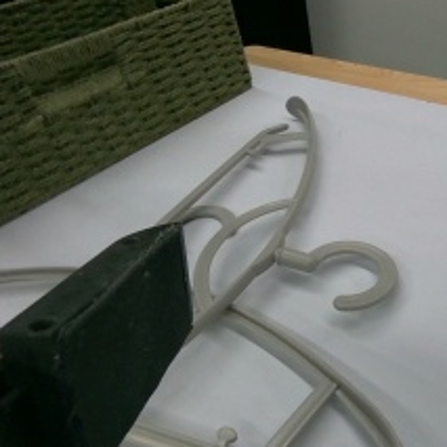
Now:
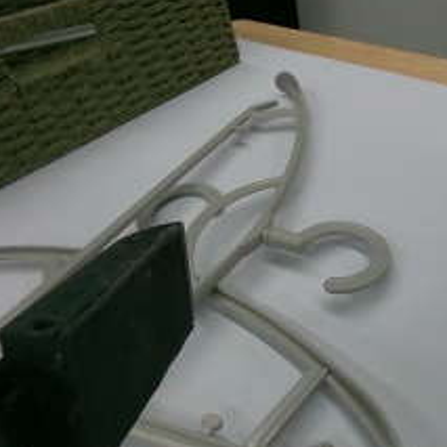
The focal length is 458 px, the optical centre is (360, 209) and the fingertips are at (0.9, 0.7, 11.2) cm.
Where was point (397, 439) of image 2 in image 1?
out of view
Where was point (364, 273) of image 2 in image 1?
[372, 291]
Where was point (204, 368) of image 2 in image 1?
[220, 383]
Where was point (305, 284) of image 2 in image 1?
[315, 302]
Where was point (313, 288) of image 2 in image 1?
[323, 306]
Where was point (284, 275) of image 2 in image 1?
[295, 294]
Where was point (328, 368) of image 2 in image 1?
[337, 383]
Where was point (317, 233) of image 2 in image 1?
[327, 253]
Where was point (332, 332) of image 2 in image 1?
[341, 348]
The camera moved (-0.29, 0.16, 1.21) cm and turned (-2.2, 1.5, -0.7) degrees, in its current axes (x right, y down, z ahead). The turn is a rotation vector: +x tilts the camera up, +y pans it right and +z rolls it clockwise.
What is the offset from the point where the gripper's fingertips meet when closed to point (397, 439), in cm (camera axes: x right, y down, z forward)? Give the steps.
In image 1: out of view, so can't triangulate
Depth by eye ≈ 20.3 cm
Right of the camera = (x − centre x) × depth / focal length = (397 − 360) × 20.3 / 458 = 1.6 cm
Down from the camera = (y − centre y) × depth / focal length = (439 − 209) × 20.3 / 458 = 10.2 cm
Offset = (right, down, depth) − fingertips = (1.6, 10.2, 20.3) − (0.9, 0.7, 11.2) = (0.7, 9.5, 9.1) cm
If I closed now, would that point be between the fingertips? no
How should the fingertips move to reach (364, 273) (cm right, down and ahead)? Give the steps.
In image 1: (372, 291)
Lens distortion: small
Without the rotation = (372, 291) rotated by (2.2, -1.5, 0.7) degrees = (359, 273)
Disparity in x = 359 − 364 = -5 px, too small to triangulate
Depth by eye ≈ 27.3 cm
Right of the camera = (x − centre x) × depth / focal length = (364 − 360) × 27.3 / 458 = 0.2 cm
Down from the camera = (y − centre y) × depth / focal length = (273 − 209) × 27.3 / 458 = 3.8 cm
Offset = (right, down, depth) − fingertips = (0.2, 3.8, 27.3) − (0.9, 0.7, 11.2) = (-0.7, 3.1, 16.1) cm
If I closed now, would that point be between the fingertips? no
